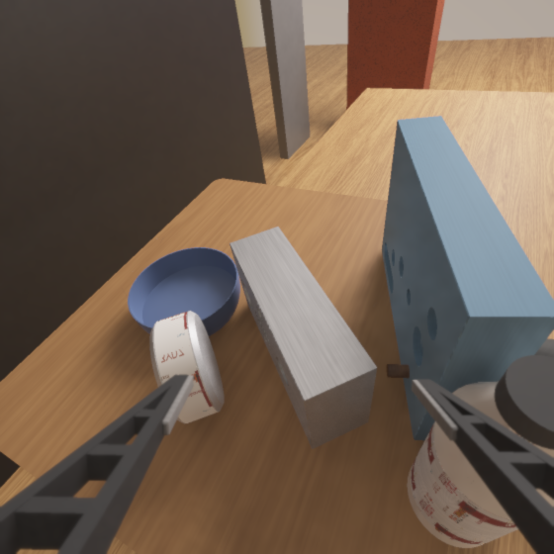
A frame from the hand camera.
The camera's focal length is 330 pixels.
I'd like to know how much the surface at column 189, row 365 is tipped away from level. approx. 35°
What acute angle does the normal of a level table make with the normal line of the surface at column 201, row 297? approx. 0°
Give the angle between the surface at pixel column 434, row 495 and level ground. approx. 90°
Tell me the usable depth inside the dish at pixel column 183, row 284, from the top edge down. approx. 0.03 m
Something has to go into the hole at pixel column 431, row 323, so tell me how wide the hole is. approx. 0.02 m
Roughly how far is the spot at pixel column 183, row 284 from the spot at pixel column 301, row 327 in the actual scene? approx. 0.21 m
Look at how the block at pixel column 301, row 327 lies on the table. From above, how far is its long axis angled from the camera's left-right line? approx. 68°
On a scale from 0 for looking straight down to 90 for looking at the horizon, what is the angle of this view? approx. 45°
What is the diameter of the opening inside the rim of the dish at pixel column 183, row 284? approx. 0.12 m
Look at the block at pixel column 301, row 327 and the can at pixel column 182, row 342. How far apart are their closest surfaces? approx. 0.05 m
